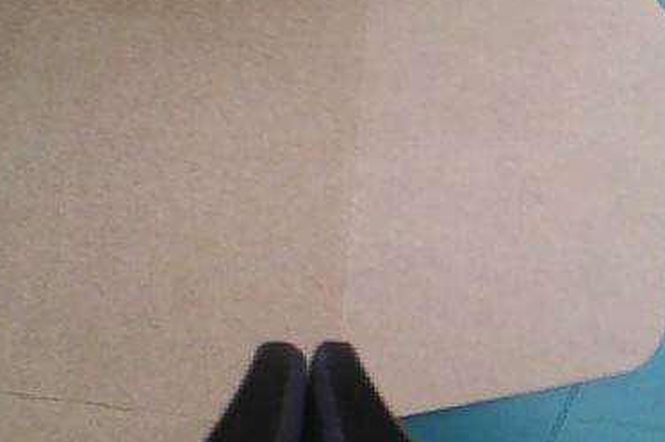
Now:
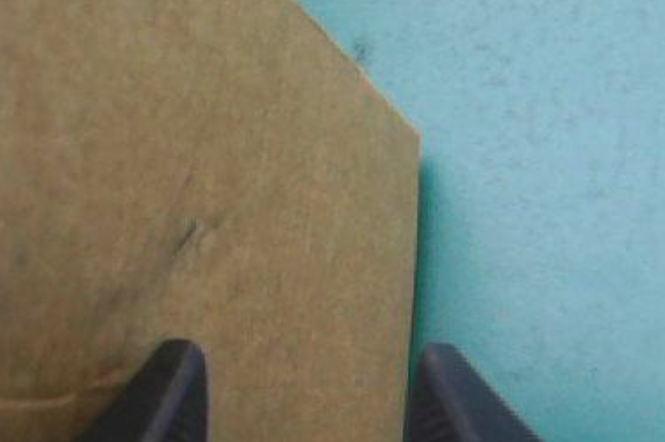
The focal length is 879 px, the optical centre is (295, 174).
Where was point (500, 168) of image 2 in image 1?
out of view
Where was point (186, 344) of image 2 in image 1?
on the gripper
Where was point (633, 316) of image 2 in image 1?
out of view
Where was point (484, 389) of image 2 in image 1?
on the gripper
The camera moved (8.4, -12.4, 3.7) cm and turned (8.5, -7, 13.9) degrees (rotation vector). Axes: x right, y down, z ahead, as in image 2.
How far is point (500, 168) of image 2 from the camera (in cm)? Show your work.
In image 1: out of view, so can't triangulate
Depth ≈ 26.6 cm
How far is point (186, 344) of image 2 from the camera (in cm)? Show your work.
In image 1: it moves with the camera, so can't triangulate
Depth ≈ 11.5 cm
